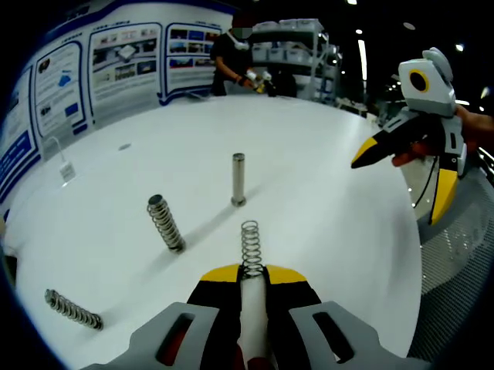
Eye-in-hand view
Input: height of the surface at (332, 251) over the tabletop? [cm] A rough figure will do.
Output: 0
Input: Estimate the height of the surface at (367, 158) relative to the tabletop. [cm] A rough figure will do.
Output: 6
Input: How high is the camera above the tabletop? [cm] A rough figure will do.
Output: 13
